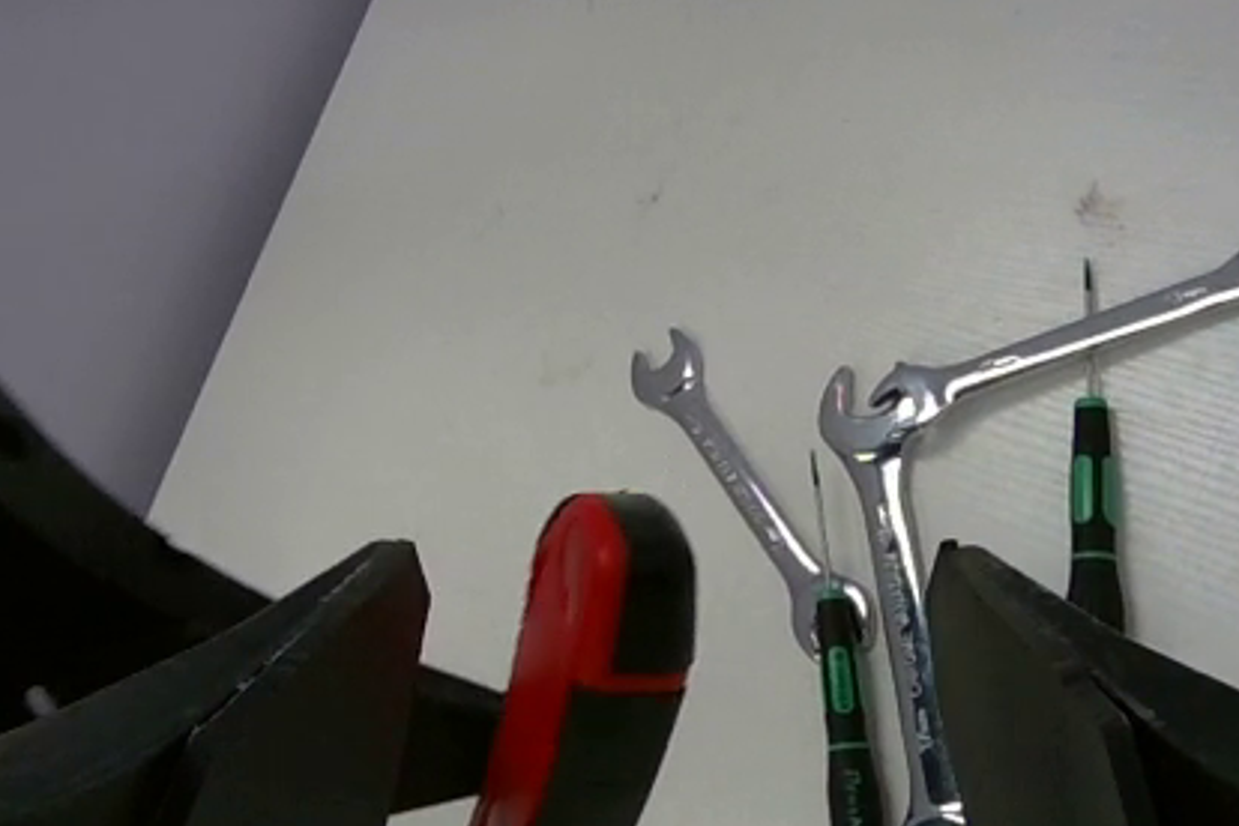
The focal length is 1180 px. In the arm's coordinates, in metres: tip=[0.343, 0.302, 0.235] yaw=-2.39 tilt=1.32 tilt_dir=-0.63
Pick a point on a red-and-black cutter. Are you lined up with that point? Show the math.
Red-and-black cutter: pixel (603, 656)
Where the gripper would land, going straight down: (689, 577)
Error right in the image ≈ -0.013 m
Error up in the image ≈ -0.010 m
Image right, in the arm's axes = (cos(yaw), sin(yaw)) = (cos(-2.39), sin(-2.39)) = (-0.731, -0.683)
Image up, in the arm's axes = (-sin(yaw), cos(yaw)) = (0.683, -0.731)
Move = error right * image right + error up * image up = -0.013 * (-0.731, -0.683) + (-0.010) * (0.683, -0.731) = (0.003, 0.016) m
Target = tip + move = (0.343, 0.302) + (0.003, 0.016) = (0.346, 0.318) m
Length of the move = sqrt(0.003^2 + 0.016^2) = 0.016 m
Lined up (within 0.02 m)? 0.016 < 0.02, so yes
